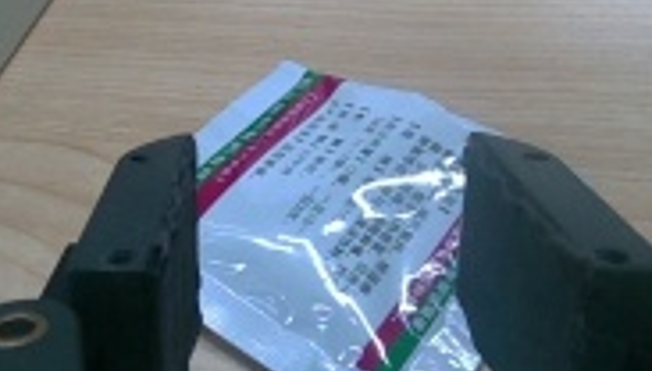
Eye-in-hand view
lens-to-sachet located at <333, 244> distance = 0.157 m.
lens-to-spot at <621, 190> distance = 0.162 m.
lens-to-spot at <265, 176> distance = 0.170 m.
lens-to-spot at <130, 297> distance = 0.070 m.
lens-to-spot at <176, 1> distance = 0.226 m.
